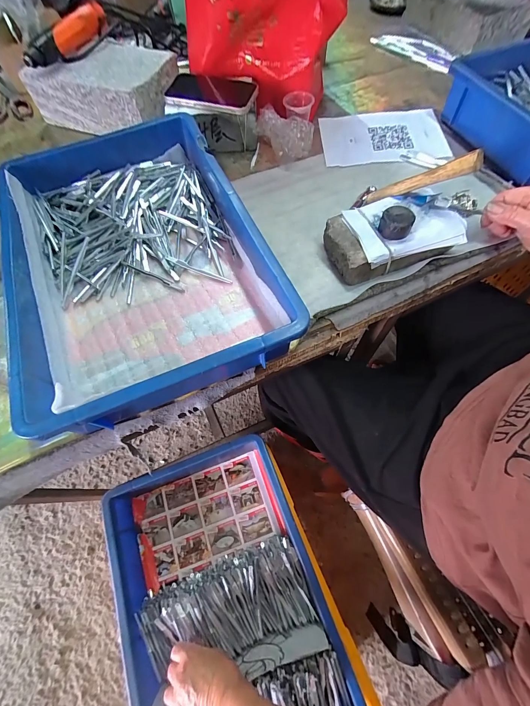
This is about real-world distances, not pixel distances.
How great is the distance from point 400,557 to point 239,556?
0.815 feet

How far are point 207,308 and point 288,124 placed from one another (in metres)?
0.354

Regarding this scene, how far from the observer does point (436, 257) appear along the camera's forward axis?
0.387 metres

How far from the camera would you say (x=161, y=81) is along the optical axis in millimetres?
504

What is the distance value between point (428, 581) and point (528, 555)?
26.0 cm

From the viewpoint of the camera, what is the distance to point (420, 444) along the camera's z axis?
0.335m

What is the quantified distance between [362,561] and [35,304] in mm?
830

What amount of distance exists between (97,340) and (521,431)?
0.431m

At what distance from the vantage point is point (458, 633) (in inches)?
12.47

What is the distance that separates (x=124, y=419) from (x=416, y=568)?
1.329ft

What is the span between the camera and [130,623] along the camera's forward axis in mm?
400

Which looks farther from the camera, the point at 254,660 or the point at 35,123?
the point at 35,123

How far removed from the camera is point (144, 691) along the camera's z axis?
359 millimetres

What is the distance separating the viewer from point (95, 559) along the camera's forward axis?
689mm

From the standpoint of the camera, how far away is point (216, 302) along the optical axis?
0.384 metres

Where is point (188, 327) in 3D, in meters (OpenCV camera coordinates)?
(-0.098, -0.030, 0.369)

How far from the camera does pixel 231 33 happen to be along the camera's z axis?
442 mm

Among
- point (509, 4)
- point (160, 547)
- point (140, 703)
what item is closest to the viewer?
point (140, 703)

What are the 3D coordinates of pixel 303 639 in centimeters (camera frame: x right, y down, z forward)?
(5.5, 41.0, 38.4)

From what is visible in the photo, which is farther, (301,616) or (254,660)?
(301,616)

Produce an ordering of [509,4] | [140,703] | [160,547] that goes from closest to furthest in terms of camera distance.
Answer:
[140,703], [160,547], [509,4]

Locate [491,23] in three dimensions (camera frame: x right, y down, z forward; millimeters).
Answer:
(408, -593, 568)
